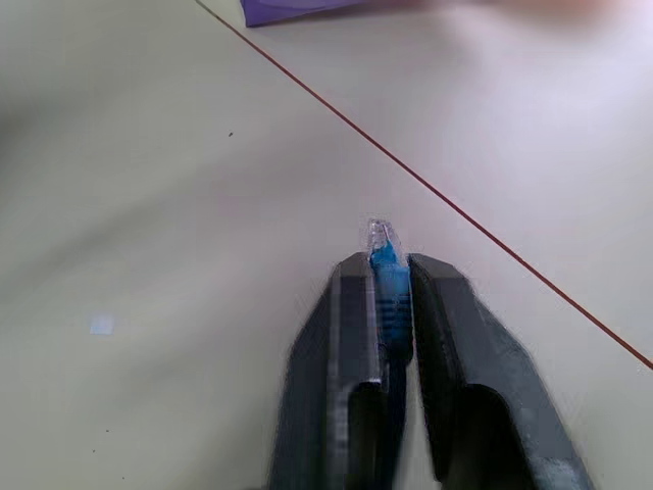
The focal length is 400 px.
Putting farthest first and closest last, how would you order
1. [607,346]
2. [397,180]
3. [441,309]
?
[397,180], [607,346], [441,309]

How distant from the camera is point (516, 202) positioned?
0.13 meters

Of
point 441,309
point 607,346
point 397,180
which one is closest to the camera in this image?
point 441,309

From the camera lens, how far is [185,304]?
0.11 m

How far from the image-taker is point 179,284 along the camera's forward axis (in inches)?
4.40

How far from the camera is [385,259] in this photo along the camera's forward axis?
9.2 cm

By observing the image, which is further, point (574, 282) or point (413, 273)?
point (574, 282)

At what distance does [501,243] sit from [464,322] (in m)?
0.06

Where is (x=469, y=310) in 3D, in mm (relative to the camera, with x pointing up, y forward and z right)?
(-11, 70, 26)

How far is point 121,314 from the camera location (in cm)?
10.8

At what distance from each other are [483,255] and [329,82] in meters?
0.09

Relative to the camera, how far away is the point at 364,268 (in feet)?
0.27

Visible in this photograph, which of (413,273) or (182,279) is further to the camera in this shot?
(182,279)

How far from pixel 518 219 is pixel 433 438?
0.08 metres

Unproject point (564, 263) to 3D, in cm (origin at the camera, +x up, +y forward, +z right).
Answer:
(-0.6, 11.6, 7.1)

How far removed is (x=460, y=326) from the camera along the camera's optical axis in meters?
0.07

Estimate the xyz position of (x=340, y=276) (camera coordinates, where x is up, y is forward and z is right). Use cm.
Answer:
(-0.6, 8.0, 0.4)

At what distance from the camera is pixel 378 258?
0.301 feet

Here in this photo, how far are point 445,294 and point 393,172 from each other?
2.75 inches

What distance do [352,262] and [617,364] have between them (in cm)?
7.8

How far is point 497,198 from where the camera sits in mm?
126
